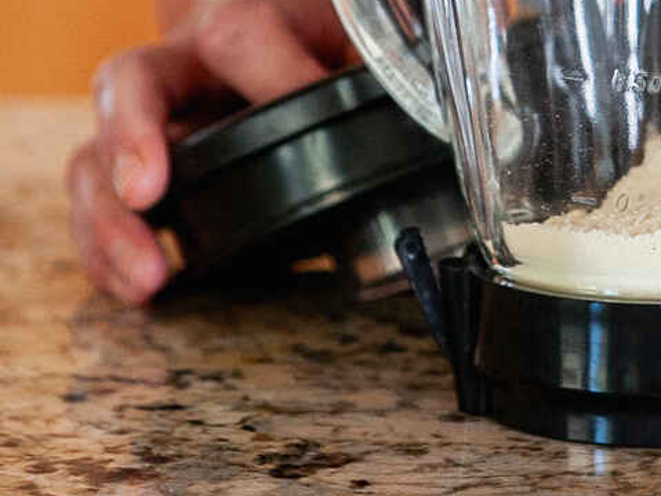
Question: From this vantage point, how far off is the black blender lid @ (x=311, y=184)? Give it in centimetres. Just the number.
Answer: 117.6

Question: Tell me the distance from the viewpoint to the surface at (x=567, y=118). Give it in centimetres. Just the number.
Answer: 112.8

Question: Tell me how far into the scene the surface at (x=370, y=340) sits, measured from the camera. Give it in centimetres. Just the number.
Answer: 117.9

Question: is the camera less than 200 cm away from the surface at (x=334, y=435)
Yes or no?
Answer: Yes.

